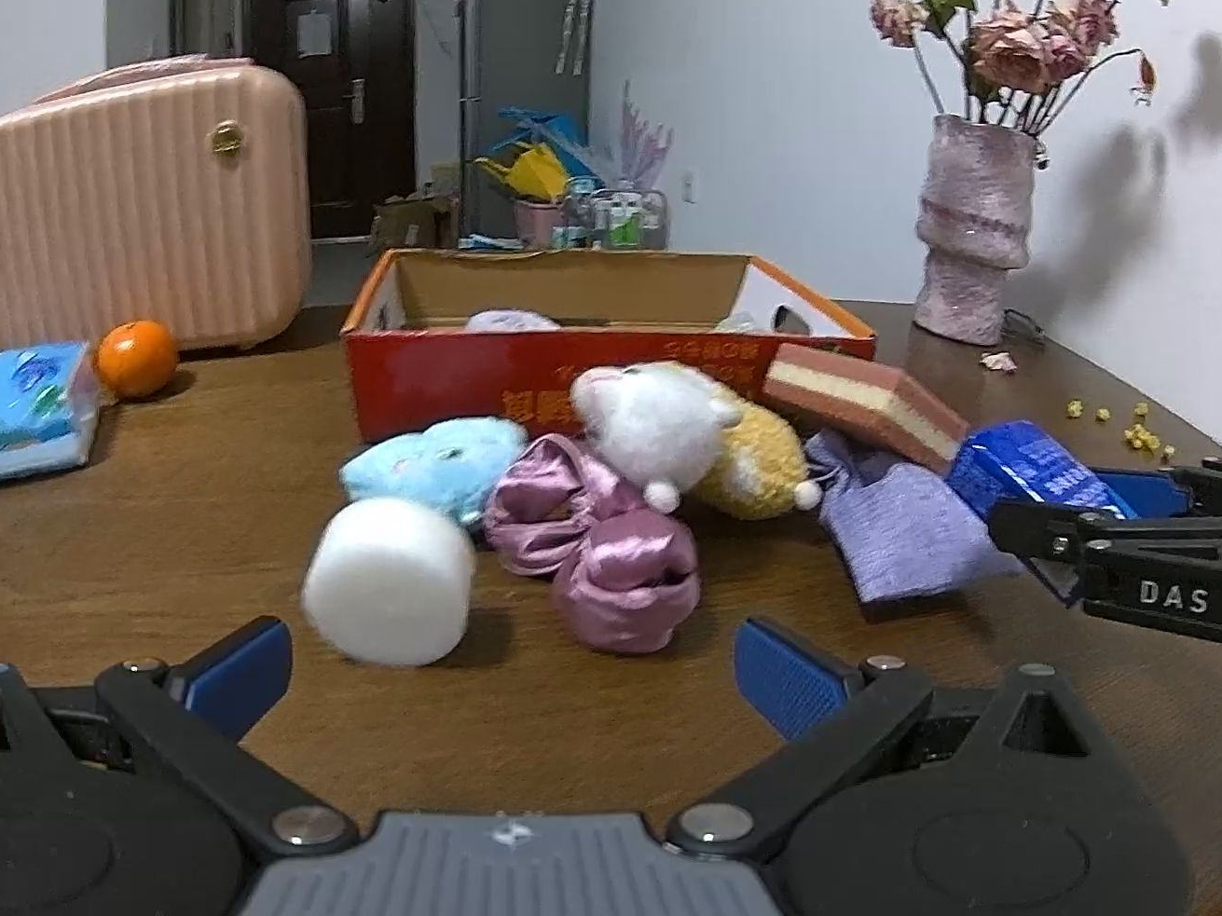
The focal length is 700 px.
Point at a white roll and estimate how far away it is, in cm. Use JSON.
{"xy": [391, 580], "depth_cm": 23.5}
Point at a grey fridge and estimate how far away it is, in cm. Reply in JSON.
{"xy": [526, 79], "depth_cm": 276.3}
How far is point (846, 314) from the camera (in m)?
0.434
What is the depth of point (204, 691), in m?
0.102
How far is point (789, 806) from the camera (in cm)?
6.2
